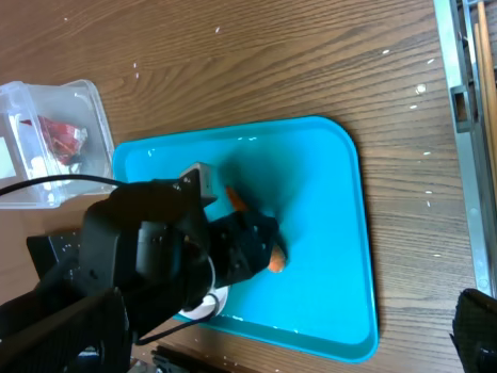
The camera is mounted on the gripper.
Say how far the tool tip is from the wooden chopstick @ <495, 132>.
Something like 24.9 cm.
